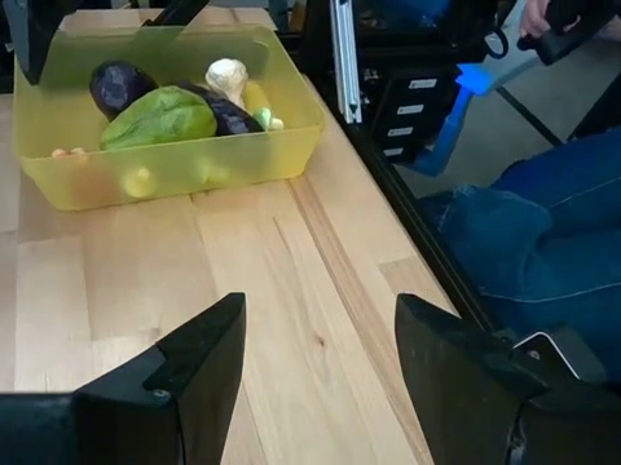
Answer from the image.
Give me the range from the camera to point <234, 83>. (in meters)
0.434 m, roughly.
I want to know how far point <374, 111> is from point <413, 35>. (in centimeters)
approx 11.8 cm
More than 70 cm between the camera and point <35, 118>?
no
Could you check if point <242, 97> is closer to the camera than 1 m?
yes
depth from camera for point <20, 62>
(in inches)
I'd say 8.8 in.
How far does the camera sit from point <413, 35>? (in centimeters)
Estimated at 60.2 cm.
